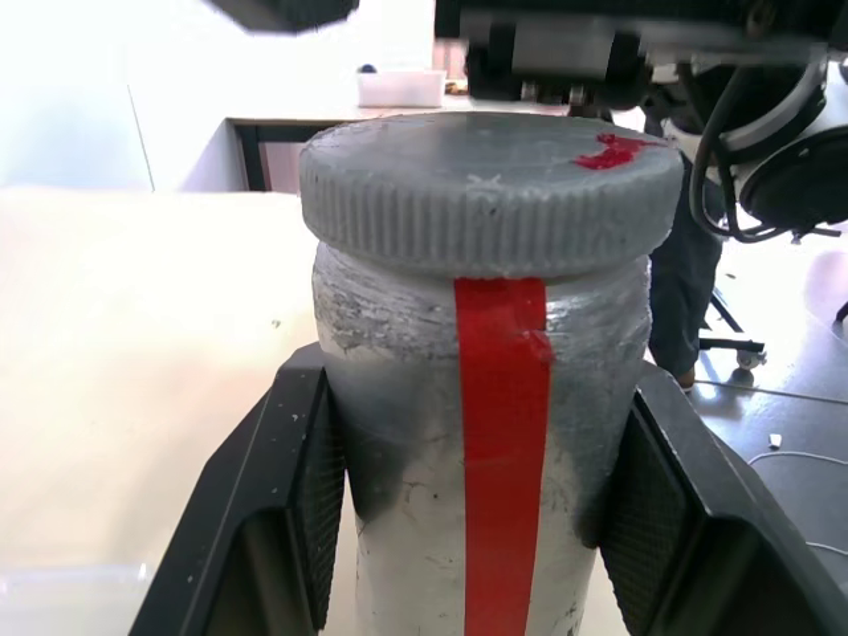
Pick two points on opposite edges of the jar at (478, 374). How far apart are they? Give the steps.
Real size ≈ 4.1 cm
Edge pixels: (327, 374), (637, 374)
Apparent size = 637 - 327 = 310 px
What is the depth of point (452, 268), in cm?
5.5
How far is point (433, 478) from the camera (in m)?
0.066
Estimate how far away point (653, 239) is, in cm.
5.9
